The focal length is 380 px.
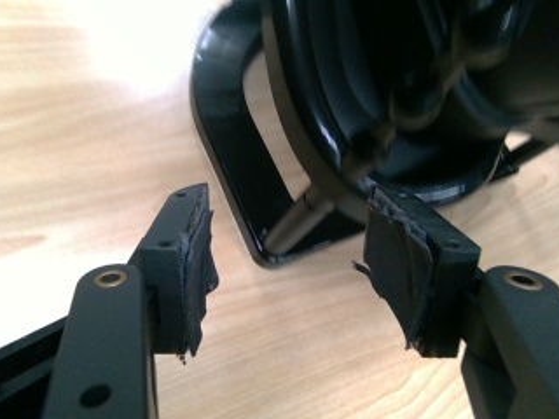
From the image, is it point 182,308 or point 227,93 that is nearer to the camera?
point 182,308

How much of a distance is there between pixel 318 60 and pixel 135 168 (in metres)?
0.141

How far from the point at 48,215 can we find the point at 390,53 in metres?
0.196

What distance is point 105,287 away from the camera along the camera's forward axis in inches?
2.62

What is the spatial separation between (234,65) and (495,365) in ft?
0.894

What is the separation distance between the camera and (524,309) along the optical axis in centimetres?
6.4

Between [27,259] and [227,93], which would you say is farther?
[227,93]

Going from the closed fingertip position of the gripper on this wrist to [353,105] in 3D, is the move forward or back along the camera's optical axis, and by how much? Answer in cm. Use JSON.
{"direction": "forward", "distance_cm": 5.2}

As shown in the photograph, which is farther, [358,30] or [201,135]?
[201,135]

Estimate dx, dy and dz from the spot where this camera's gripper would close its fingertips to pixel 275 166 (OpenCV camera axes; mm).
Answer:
(-5, -31, 150)

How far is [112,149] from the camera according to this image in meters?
0.237

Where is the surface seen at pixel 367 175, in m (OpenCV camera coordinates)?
(0.035, -0.014, 0.154)

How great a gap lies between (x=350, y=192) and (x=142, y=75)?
0.195 m

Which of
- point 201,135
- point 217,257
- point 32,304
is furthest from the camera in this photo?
point 201,135

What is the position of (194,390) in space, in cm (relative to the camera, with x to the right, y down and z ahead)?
(-4.5, 9.5, 19.6)

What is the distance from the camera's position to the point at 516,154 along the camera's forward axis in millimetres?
342

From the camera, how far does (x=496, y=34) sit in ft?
0.333

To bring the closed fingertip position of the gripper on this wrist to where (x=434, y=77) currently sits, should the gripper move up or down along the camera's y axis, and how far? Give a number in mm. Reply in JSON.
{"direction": "up", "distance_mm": 42}

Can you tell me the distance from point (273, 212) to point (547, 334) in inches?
7.54

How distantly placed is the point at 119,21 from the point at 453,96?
0.836 feet

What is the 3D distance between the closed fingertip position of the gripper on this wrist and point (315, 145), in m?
0.048

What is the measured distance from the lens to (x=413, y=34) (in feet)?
0.494

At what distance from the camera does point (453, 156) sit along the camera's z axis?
0.582 ft

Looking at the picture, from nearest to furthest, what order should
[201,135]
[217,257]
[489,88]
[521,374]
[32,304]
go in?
1. [521,374]
2. [489,88]
3. [32,304]
4. [217,257]
5. [201,135]

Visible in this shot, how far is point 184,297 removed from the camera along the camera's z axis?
0.076m

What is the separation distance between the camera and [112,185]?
22.7 centimetres

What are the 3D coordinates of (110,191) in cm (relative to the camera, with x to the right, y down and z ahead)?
(-10.4, -1.1, 22.5)
